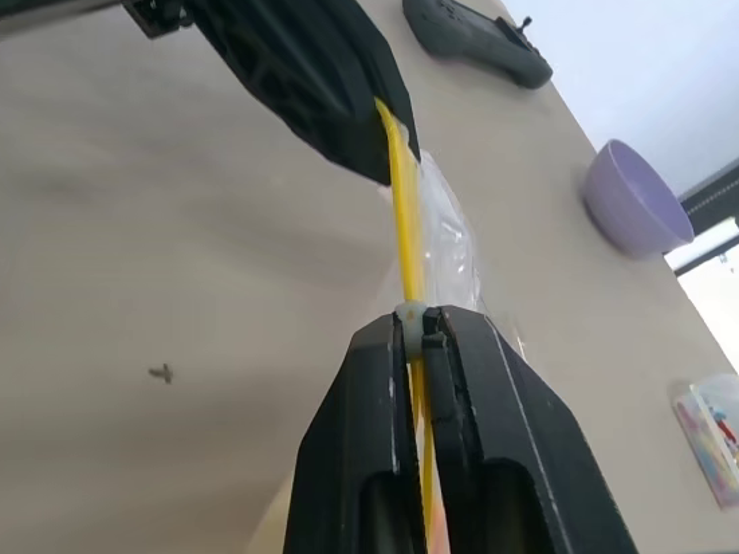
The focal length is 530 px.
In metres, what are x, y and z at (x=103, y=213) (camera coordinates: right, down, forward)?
(-0.099, -0.024, 0.198)

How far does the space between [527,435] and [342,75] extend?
0.314ft

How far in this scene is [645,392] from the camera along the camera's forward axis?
0.410m

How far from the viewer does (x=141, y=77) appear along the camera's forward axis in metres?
0.245

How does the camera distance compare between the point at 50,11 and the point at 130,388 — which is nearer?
the point at 50,11

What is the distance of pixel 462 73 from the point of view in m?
0.507

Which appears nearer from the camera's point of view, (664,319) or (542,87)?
(664,319)

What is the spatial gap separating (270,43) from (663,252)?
0.451 m

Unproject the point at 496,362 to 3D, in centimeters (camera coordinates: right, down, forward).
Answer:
(1.8, 1.2, 7.3)

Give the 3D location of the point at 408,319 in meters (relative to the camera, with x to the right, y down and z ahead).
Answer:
(0.007, 0.008, 0.094)

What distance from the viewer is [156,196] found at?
217 millimetres

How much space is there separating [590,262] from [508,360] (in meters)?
0.431

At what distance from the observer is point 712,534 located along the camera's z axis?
0.363m

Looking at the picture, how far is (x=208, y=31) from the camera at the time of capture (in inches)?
5.29

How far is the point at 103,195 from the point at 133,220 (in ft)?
0.047

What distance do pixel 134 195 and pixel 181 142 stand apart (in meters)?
0.042

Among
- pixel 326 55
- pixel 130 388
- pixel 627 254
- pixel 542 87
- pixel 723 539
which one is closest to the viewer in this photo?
pixel 326 55

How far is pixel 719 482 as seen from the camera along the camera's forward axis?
389mm

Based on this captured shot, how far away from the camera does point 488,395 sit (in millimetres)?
68

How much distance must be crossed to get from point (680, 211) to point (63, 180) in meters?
0.515

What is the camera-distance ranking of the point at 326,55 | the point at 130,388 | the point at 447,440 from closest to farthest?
the point at 447,440 < the point at 326,55 < the point at 130,388

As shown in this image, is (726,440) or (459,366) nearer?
(459,366)

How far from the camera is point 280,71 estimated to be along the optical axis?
129 mm
